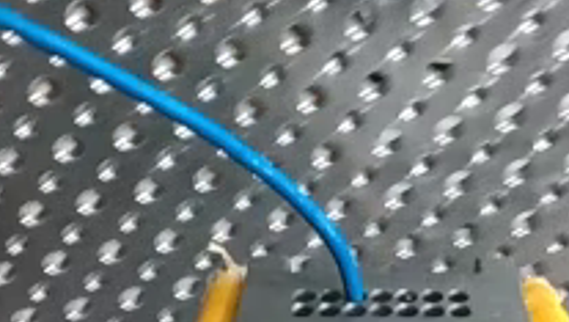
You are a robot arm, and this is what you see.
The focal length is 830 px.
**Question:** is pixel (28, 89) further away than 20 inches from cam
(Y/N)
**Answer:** N.

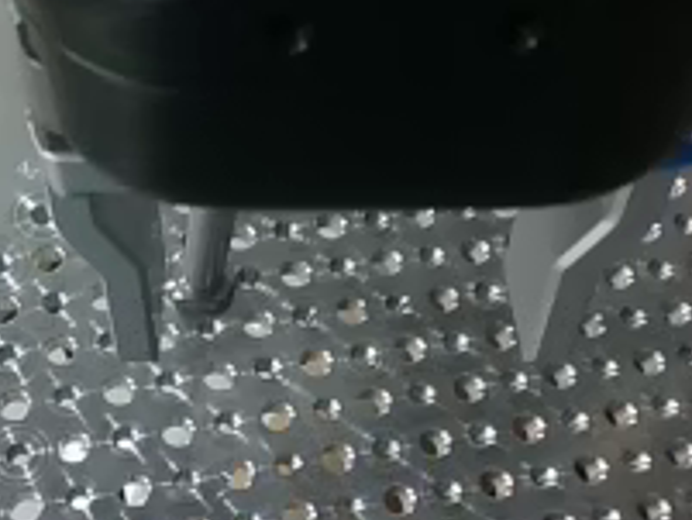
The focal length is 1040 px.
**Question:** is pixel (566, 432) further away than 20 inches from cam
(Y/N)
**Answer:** N.

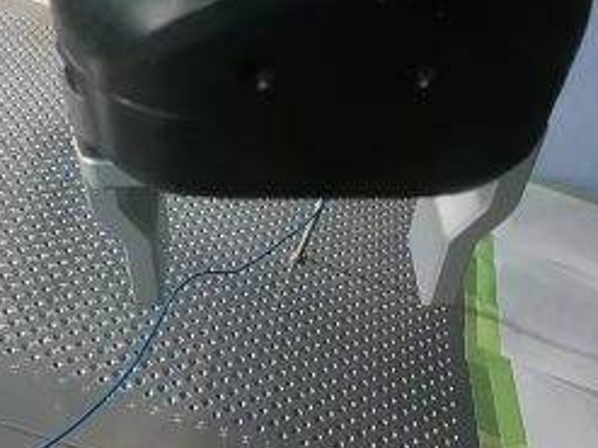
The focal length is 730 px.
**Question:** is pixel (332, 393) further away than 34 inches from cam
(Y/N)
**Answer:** N.

